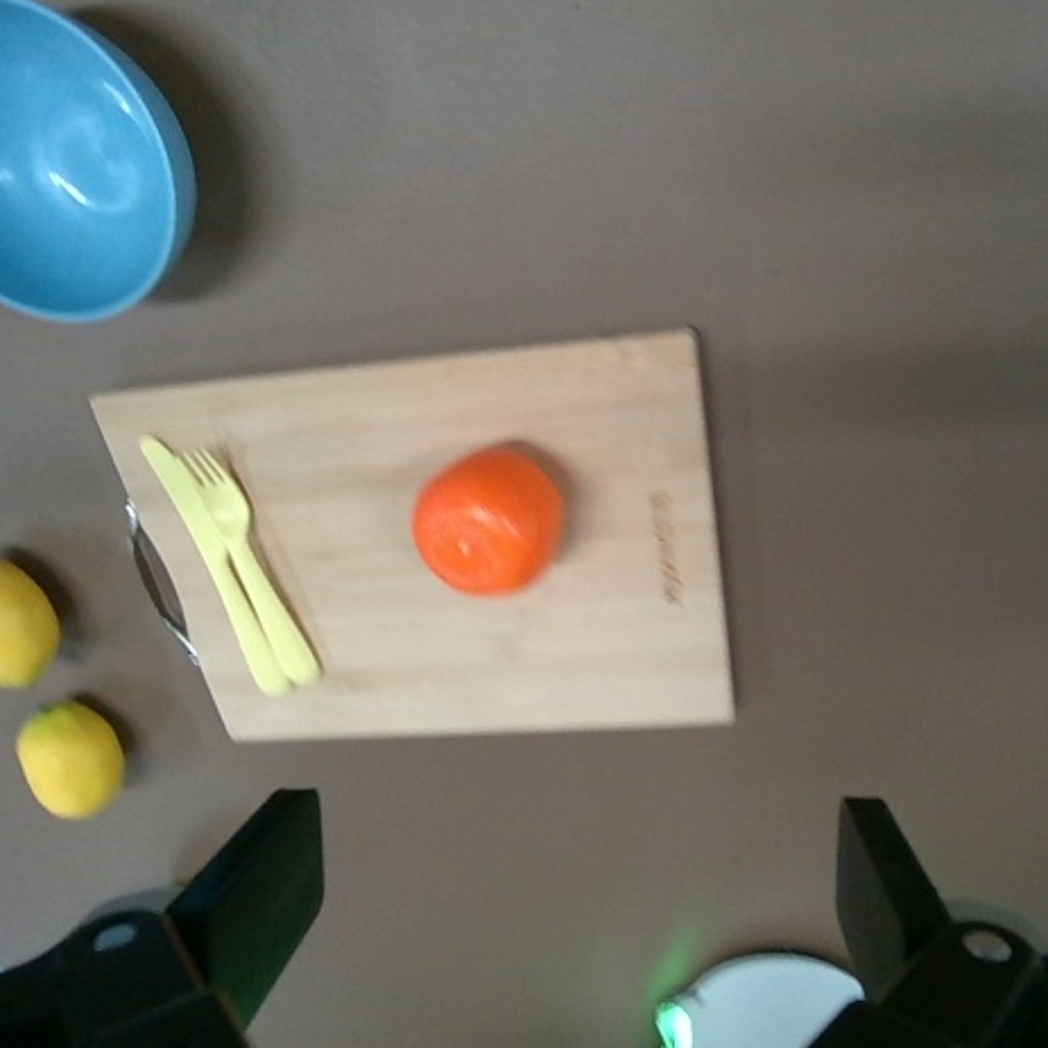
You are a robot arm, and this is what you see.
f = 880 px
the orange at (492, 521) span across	8 centimetres.
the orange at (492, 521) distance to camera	42 centimetres.
